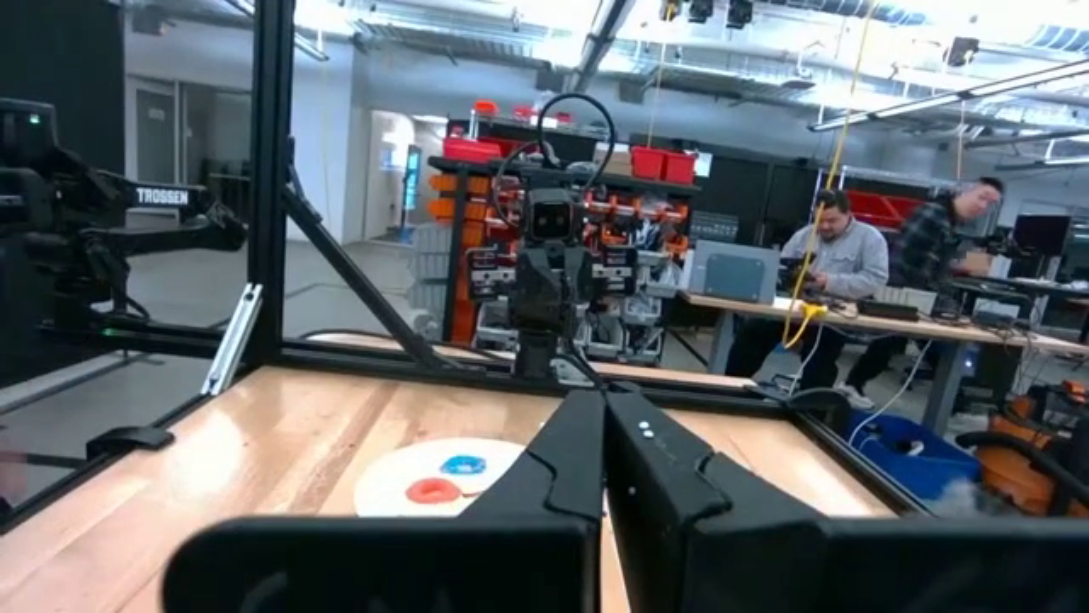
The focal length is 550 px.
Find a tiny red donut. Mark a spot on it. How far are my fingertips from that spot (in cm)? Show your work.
Where the fingertips would meet: at (601, 404), depth ≈ 10.9 cm
Tiny red donut: at (433, 491), depth ≈ 44.1 cm
Ahead = object depth - fingertip depth = 44.1 - 10.9 = 33.2 cm
Right of the fingertips ≈ -10.2 cm
Down from the fingertips ≈ 12.6 cm
Distance = sqrt(ahead^2 + right^2 + down^2) = sqrt(33.2^2 + (-10.2)^2 + 12.6^2) = 36.9 cm
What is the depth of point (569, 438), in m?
0.078
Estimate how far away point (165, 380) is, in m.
2.441
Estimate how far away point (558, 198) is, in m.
0.576
